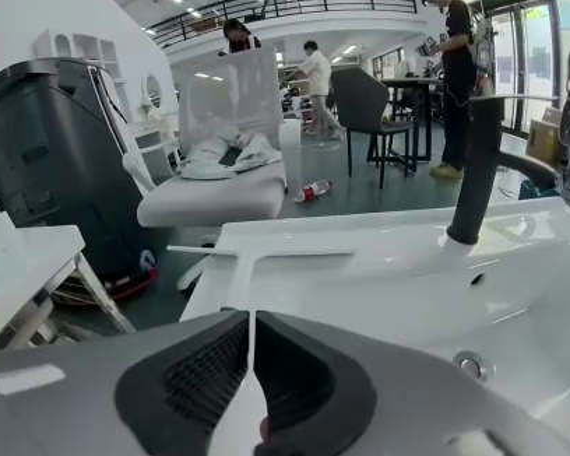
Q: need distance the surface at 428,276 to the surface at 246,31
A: Somewhere around 245.8 cm.
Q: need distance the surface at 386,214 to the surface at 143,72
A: Somewhere around 366.4 cm.
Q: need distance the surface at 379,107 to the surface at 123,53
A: Somewhere around 307.6 cm.
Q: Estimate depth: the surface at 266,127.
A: I'd say 72.5 cm.
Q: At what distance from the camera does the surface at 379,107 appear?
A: It's about 109.5 cm away.
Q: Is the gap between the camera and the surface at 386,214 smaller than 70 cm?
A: Yes.
